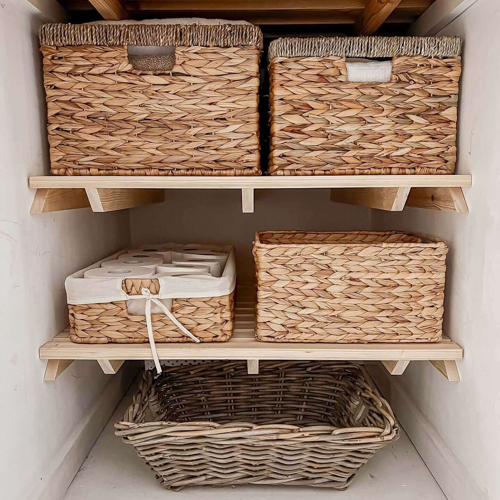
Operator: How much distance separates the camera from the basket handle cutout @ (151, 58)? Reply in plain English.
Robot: The basket handle cutout @ (151, 58) appears at a camera distance of 1.147 meters.
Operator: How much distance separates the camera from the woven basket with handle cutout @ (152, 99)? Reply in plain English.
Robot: The woven basket with handle cutout @ (152, 99) appears at a camera distance of 1.150 meters.
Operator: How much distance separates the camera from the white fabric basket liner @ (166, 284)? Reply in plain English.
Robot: The white fabric basket liner @ (166, 284) appears at a camera distance of 1.167 meters.
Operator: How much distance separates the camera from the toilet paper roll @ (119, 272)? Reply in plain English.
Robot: The toilet paper roll @ (119, 272) appears at a camera distance of 1.231 meters.
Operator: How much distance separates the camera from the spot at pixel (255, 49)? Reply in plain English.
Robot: The spot at pixel (255, 49) appears at a camera distance of 1.138 meters.
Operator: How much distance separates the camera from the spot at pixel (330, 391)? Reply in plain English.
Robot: The spot at pixel (330, 391) appears at a camera distance of 1.434 meters.
